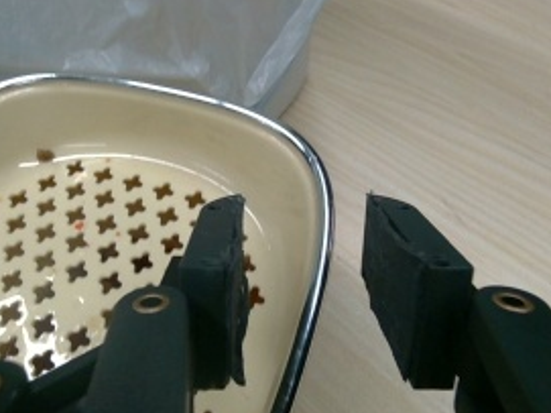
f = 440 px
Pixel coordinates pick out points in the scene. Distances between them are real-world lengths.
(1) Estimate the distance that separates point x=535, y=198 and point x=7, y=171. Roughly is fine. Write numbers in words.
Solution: Twenty-eight centimetres.
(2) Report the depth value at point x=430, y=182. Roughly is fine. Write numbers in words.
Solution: Twenty-eight centimetres.
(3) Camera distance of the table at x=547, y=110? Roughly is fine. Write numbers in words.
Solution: Thirty-two centimetres.
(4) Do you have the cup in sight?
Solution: No.
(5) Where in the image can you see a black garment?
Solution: Not found.
